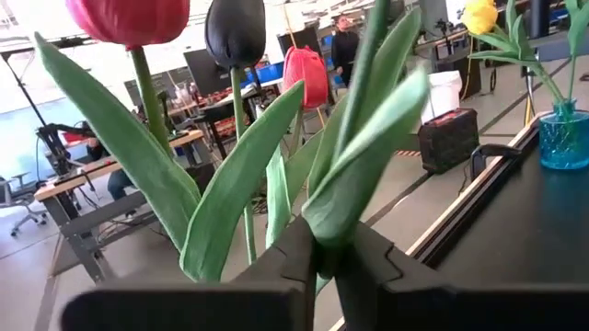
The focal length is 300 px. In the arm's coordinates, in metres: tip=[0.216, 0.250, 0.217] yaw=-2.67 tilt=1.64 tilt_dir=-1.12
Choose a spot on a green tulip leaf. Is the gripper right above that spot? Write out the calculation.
Green tulip leaf: at (340, 207)
Where the gripper would land: below the image
Error right in the image ~ 0.006 m
Error up in the image ~ -0.034 m (measured in the arm's xy plane; from this camera angle, the point appears above the landing spot)
Image right, in the arm's axes = (cos(yaw), sin(yaw)) = (cos(-2.67), sin(-2.67)) = (-0.891, -0.454)
Image up, in the arm's axes = (-sin(yaw), cos(yaw)) = (0.454, -0.891)
Move = error right * image right + error up * image up = 0.006 * (-0.891, -0.454) + (-0.034) * (0.454, -0.891) = (-0.021, 0.028) m
Goal = tip + move = (0.216, 0.250) + (-0.021, 0.028) = (0.195, 0.278) m
Length of the move = sqrt((-0.021)**2 + 0.028**2) = 0.035 m
Lined up (within 0.02 m)? 0.035 >= 0.02, so no
